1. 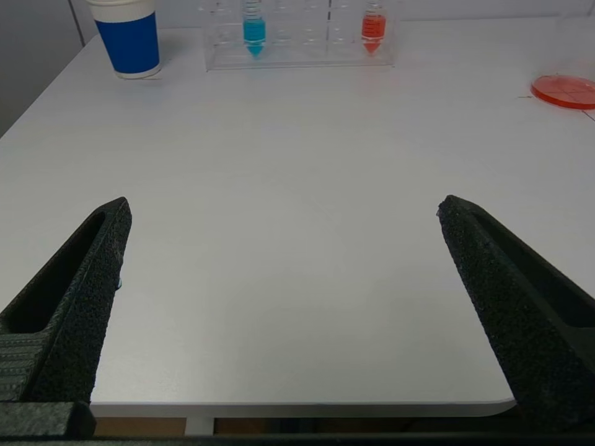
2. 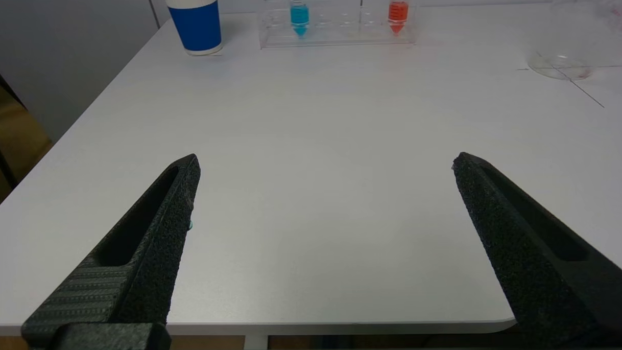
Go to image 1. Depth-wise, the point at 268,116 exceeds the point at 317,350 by 19 cm.
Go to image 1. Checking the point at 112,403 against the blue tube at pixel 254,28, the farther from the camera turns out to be the blue tube at pixel 254,28.
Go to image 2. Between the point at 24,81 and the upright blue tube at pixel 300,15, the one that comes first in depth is the upright blue tube at pixel 300,15.
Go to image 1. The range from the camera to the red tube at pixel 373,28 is 49 cm.
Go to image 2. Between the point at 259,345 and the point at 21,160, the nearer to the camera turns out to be the point at 259,345.
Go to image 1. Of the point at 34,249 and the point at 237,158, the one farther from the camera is the point at 237,158.
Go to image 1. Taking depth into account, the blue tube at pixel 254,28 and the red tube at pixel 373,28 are 14 cm apart.
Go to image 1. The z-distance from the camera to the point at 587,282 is 27 cm.
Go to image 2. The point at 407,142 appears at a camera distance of 33 cm.
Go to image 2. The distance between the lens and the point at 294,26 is 51 cm.
